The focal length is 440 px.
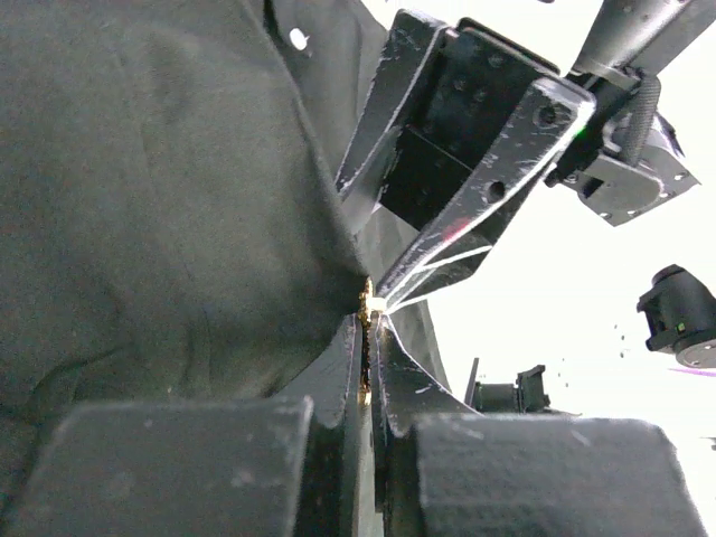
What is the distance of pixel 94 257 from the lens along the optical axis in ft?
0.468

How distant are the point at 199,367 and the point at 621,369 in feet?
1.627

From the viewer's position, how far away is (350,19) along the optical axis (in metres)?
0.381

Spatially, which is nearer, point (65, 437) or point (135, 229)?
point (65, 437)

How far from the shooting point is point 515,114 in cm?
16.4

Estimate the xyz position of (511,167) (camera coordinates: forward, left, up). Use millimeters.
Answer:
(168, -57, 39)

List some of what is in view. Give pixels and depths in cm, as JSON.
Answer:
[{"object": "shirt", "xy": [158, 201], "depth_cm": 16.3}, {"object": "brooch", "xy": [364, 295], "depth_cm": 15.5}]

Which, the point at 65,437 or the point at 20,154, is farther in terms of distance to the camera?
the point at 20,154

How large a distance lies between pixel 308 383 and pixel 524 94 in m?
0.144

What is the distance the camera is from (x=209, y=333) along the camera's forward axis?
0.175 metres

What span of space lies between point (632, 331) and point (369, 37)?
0.412 m

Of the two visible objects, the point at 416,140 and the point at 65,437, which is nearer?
the point at 65,437

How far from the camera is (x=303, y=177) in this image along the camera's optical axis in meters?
0.198

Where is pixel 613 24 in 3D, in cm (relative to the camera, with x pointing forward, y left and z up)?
(20.7, -12.0, 11.8)

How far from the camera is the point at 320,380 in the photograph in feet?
0.291

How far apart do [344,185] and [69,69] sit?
104mm

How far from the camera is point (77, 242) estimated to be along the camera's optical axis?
138 mm

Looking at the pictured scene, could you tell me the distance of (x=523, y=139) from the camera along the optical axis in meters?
0.165
